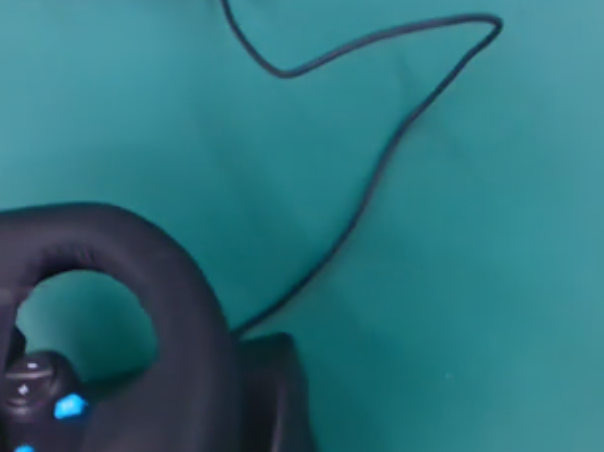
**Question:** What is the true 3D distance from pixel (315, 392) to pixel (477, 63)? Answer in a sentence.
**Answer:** The vector from pixel (315, 392) to pixel (477, 63) has a length of 198 mm.

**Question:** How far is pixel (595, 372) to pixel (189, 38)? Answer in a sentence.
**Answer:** distance from pixel (595, 372) to pixel (189, 38) is roughly 282 mm

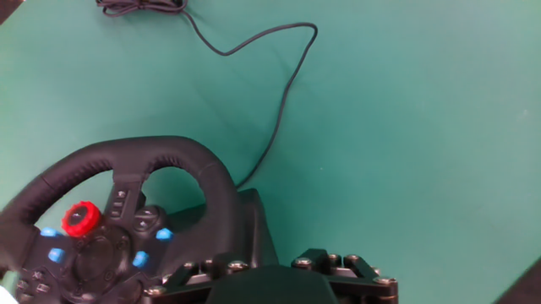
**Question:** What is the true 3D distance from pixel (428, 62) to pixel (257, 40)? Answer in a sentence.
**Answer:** The vector from pixel (428, 62) to pixel (257, 40) has a length of 201 mm.

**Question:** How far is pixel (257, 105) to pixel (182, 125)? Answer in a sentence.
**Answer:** distance from pixel (257, 105) to pixel (182, 125) is roughly 99 mm

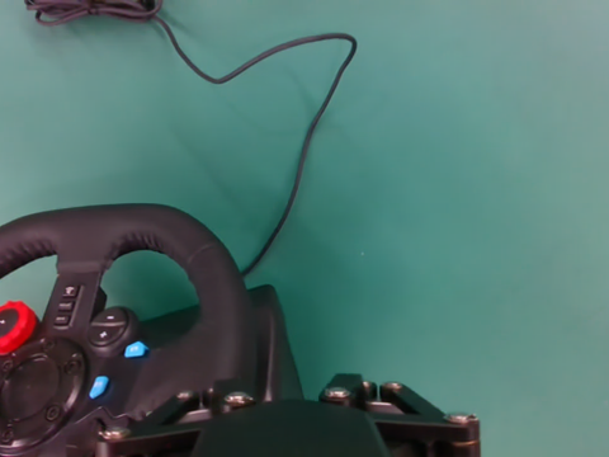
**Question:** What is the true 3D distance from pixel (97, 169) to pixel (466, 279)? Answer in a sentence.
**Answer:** The vector from pixel (97, 169) to pixel (466, 279) has a length of 322 mm.

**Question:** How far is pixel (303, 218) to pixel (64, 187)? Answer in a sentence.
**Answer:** distance from pixel (303, 218) to pixel (64, 187) is roughly 207 mm

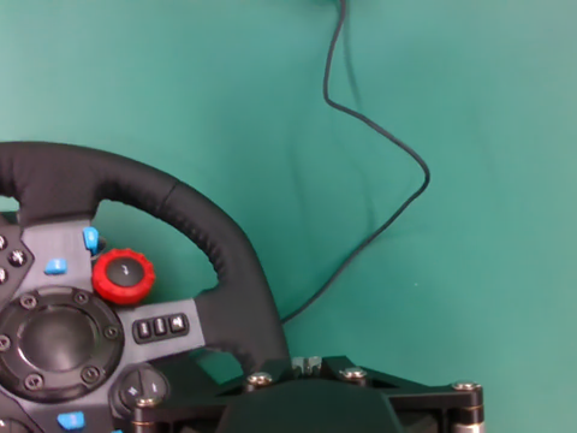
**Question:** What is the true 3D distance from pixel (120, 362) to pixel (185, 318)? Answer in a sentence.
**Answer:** The vector from pixel (120, 362) to pixel (185, 318) has a length of 40 mm.

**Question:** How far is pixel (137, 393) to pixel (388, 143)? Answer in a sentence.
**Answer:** distance from pixel (137, 393) to pixel (388, 143) is roughly 293 mm

